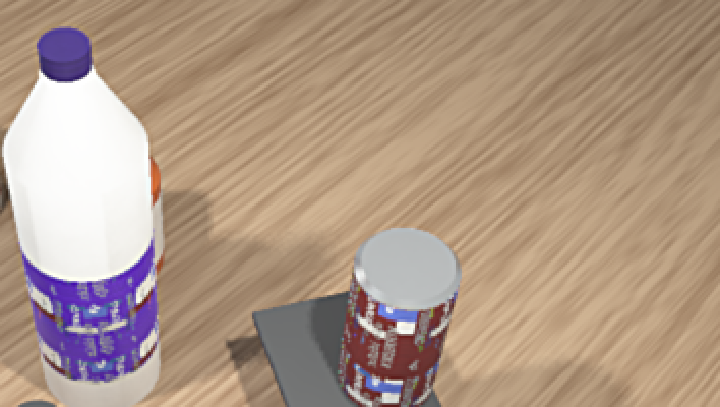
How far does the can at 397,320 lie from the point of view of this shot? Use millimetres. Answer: 717
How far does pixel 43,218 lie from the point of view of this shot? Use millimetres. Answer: 717
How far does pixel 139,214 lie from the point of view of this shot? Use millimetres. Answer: 747
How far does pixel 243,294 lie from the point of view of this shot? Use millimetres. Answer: 960
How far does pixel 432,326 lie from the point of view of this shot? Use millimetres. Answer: 728
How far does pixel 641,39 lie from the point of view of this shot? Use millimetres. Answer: 1233
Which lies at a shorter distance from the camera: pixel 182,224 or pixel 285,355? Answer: pixel 285,355
